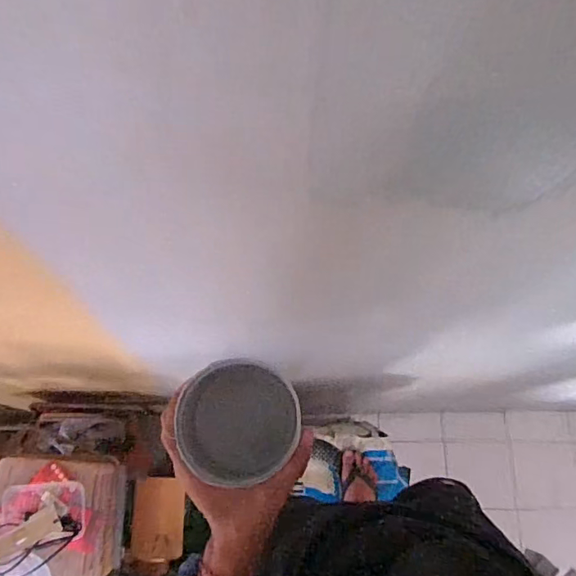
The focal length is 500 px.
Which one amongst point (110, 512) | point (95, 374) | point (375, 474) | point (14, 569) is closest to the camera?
point (14, 569)

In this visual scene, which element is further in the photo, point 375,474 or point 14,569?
point 375,474

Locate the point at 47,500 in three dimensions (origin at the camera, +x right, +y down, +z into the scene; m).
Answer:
(-0.531, 0.466, 1.023)

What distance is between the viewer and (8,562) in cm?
91.0

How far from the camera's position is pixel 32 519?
3.229 feet

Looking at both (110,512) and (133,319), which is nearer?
(110,512)

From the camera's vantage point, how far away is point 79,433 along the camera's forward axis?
1663 millimetres

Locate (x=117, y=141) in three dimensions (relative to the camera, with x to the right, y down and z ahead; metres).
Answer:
(-0.392, -0.331, 1.140)

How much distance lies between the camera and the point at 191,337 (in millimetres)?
1495

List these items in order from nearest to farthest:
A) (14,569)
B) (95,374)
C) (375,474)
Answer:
(14,569) → (375,474) → (95,374)

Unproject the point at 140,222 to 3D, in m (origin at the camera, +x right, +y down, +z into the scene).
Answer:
(-0.393, -0.169, 1.307)

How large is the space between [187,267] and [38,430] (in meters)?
0.822

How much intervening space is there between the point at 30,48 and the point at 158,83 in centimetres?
26.2

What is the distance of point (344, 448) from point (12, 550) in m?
0.879

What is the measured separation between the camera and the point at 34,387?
1.653 metres

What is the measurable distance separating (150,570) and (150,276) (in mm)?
794

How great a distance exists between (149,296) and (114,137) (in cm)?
48.0

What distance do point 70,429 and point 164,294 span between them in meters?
0.651

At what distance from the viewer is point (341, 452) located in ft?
4.697

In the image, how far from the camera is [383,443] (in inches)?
58.26

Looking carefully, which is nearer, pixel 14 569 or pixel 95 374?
pixel 14 569

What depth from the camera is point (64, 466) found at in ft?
3.424

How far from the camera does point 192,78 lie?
1129mm
